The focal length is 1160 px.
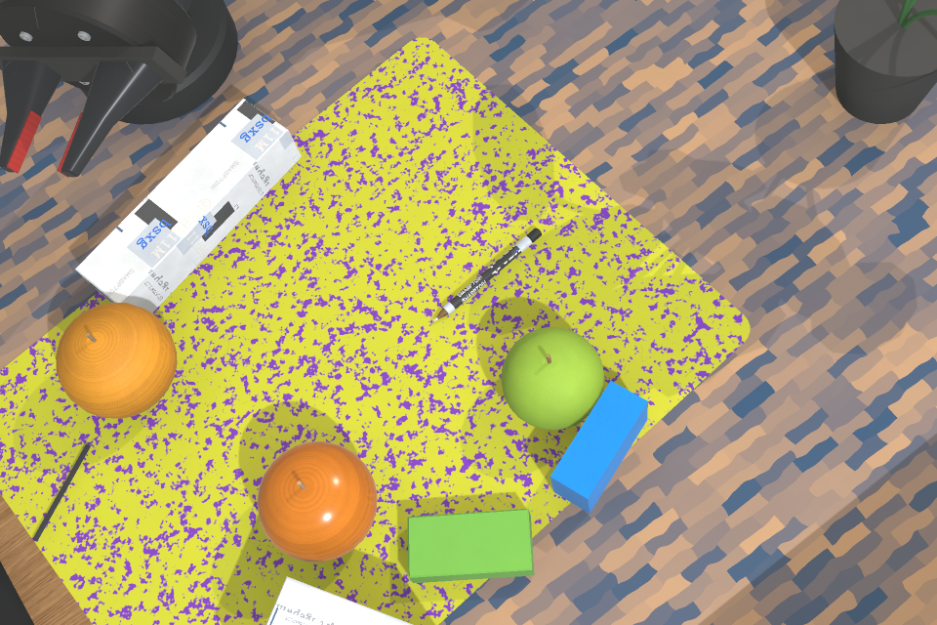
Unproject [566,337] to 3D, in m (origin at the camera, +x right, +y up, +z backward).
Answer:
(0.062, -0.016, -0.730)

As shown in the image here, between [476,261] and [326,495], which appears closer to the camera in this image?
[326,495]

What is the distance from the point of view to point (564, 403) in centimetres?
71.8

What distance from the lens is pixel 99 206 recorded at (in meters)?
0.882

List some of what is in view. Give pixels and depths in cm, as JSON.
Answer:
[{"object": "pen", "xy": [489, 273], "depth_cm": 80.8}]

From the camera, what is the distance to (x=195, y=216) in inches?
32.29

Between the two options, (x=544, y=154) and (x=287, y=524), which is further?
(x=544, y=154)

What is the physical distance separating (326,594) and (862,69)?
1.567 feet

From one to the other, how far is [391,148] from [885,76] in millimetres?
349

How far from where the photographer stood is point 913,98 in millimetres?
785

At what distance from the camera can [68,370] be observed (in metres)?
0.755

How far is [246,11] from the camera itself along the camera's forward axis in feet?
3.077

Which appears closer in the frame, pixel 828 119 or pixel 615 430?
pixel 615 430

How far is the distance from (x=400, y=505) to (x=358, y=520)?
2.20 inches

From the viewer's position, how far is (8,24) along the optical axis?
47.3cm

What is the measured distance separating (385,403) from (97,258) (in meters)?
0.230

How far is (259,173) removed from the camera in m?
0.842

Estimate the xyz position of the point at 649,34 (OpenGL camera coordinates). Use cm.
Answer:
(13.7, 21.0, -87.9)
